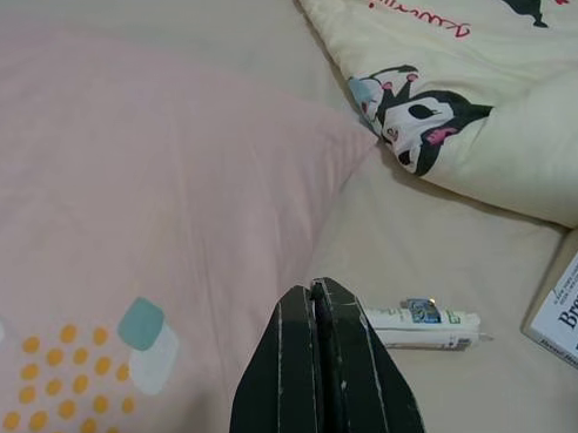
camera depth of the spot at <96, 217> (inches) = 10.1
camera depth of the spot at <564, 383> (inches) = 14.0
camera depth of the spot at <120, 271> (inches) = 9.6
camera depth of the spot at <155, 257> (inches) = 10.1
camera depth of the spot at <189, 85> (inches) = 13.8
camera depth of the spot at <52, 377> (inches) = 8.2
